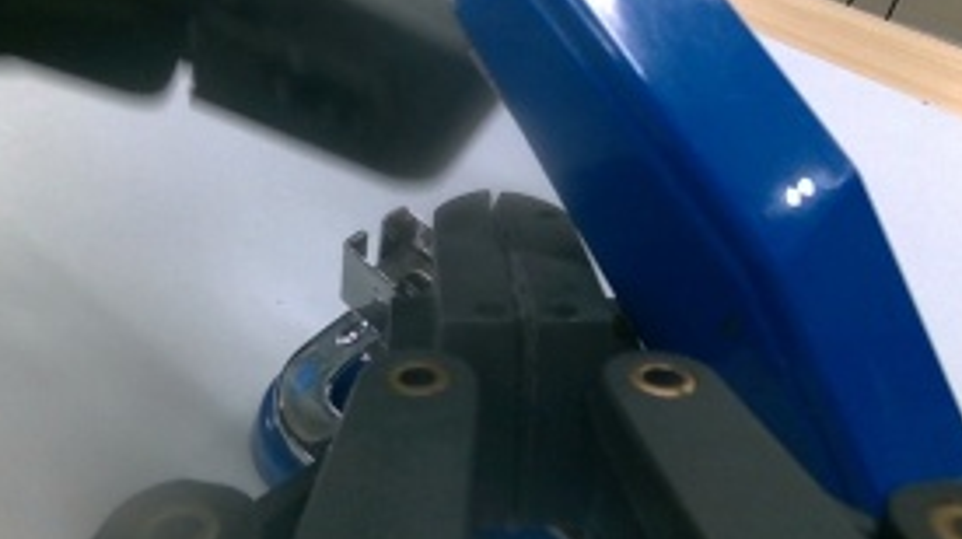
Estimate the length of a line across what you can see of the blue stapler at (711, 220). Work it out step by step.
Physical size ≈ 2.5 cm
Edge pixels: (610, 279), (838, 148)
Size in the image = √((838 - 610)² + (279 - 148)²) = 263 px
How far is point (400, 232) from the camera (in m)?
0.121
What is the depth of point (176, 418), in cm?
14.5
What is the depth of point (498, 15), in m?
0.078
